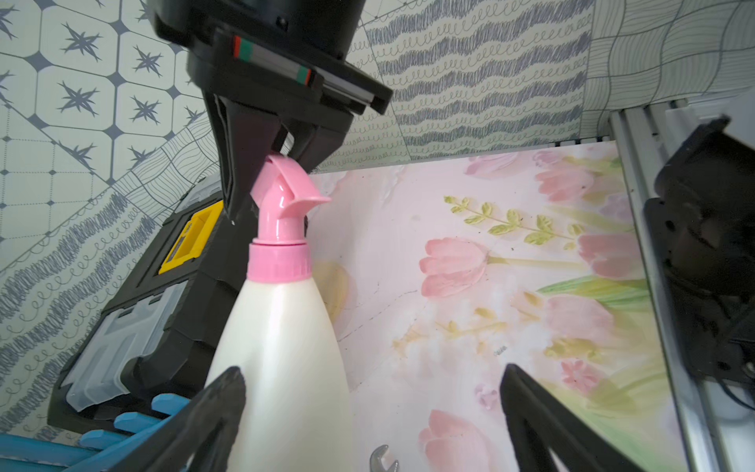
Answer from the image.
The toolbox seen at x=145, y=353 is, relative to the gripper in this image, on the left.
Pushing the toolbox seen at x=145, y=353 to the bottle seen at x=279, y=341 moves it, in depth from the camera, closer
Horizontally, the bottle seen at x=279, y=341 falls on this side of the gripper in the photo: left
